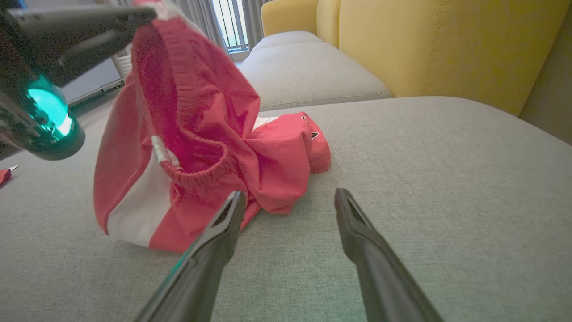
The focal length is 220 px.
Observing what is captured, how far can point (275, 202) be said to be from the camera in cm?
18.1

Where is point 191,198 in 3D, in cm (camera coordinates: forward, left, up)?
(17.9, 7.7, -1.6)

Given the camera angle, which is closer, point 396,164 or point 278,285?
point 278,285

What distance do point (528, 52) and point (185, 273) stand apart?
0.76 m

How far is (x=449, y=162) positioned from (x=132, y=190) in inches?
12.10

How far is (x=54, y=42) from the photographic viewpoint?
0.368 ft

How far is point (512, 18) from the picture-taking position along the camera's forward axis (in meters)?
0.42

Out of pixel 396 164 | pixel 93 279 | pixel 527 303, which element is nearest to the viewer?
pixel 527 303

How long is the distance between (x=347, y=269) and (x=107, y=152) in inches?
8.23

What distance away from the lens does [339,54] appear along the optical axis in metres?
0.96

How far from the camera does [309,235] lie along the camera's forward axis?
0.18 m

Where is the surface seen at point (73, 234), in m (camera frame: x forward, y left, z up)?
(0.211, 0.212, -0.055)

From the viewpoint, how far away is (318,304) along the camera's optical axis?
0.476ft

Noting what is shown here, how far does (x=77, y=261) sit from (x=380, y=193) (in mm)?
281

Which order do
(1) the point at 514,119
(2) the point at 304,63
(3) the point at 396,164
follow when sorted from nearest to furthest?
(3) the point at 396,164
(1) the point at 514,119
(2) the point at 304,63

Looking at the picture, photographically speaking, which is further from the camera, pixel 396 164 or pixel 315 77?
pixel 315 77

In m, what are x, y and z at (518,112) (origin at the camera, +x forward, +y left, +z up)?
(0.553, -0.616, 0.174)

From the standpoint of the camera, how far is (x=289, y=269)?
0.16 metres

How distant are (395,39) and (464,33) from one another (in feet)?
0.65

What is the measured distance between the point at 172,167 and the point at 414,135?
0.28 m

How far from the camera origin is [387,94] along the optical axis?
0.60 meters

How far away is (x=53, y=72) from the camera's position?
0.387 ft

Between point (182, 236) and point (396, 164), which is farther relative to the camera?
point (396, 164)
